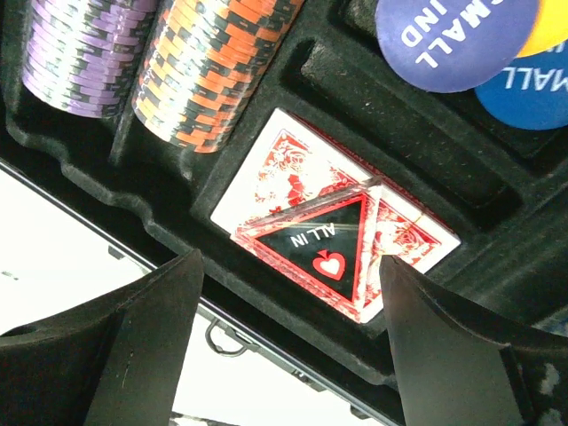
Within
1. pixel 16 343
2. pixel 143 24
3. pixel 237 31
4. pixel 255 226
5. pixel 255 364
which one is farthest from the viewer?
pixel 255 364

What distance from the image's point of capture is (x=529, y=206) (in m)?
0.135

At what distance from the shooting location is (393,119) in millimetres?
152

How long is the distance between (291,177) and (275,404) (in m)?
0.209

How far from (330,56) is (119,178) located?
0.358 ft

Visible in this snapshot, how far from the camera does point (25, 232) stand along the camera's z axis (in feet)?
0.912

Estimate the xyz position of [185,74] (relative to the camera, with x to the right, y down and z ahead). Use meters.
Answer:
(-0.033, -0.046, 0.129)

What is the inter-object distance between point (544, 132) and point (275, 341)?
0.462 feet

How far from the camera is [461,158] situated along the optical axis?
151 mm

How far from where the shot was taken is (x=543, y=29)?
0.110 m

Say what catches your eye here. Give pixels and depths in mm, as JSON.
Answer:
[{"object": "red-black triangle", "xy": [324, 251], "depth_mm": 165}, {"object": "red-backed card deck", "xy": [280, 182], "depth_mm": 162}]

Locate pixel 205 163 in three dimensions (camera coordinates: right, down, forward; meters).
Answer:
(-0.036, -0.023, 0.180)

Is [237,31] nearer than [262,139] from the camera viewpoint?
Yes

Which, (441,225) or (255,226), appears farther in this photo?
(255,226)

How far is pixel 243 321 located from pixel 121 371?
95mm

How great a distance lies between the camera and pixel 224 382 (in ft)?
0.981

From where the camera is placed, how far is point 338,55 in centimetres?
14.6

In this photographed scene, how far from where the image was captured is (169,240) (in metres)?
0.178
